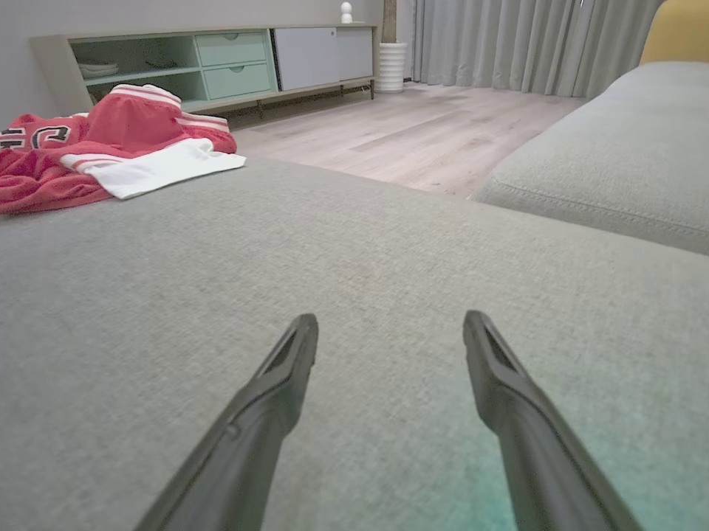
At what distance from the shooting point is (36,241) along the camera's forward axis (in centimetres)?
25.0

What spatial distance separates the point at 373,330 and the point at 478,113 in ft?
8.463

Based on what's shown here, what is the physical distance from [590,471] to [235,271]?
0.179 meters

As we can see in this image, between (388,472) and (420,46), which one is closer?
(388,472)

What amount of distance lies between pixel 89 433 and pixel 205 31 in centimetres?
218.5

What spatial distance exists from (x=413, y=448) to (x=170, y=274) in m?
0.157

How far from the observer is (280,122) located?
7.674ft

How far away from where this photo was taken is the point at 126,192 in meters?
0.307

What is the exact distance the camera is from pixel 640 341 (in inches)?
5.32

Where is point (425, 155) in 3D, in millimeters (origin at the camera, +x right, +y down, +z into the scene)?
(322, -499, 1673)

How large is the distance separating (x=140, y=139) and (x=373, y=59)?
2.789m

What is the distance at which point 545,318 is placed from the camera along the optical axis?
150 millimetres

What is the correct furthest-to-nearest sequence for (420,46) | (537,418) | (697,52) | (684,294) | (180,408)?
(420,46)
(697,52)
(684,294)
(180,408)
(537,418)

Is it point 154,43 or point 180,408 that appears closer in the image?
point 180,408

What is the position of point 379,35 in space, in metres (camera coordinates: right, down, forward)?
(0.186, -1.686, 2.770)

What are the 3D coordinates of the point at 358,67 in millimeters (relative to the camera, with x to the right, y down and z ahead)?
(35, -1412, 2707)

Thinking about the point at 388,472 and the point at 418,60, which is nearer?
the point at 388,472

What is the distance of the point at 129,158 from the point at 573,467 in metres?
0.443

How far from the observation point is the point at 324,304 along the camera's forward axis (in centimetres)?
16.7

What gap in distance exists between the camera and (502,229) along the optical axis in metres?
0.239

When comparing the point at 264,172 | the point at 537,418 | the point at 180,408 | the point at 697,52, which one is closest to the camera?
the point at 537,418

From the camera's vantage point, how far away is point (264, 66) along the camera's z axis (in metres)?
2.159

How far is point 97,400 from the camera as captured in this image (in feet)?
0.438
